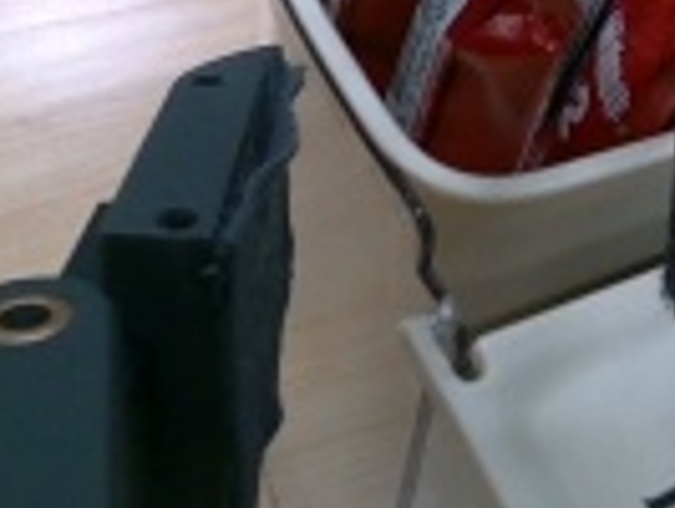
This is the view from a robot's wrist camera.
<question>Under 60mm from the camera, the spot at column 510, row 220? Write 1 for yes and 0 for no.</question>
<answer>0</answer>
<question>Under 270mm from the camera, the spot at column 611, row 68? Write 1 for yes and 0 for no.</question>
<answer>1</answer>
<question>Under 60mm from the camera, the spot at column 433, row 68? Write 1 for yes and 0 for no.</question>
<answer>0</answer>
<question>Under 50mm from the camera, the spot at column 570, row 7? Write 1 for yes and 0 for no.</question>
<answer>0</answer>
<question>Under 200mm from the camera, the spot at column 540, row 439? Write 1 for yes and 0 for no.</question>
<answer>1</answer>
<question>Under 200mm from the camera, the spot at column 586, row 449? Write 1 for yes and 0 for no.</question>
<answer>1</answer>
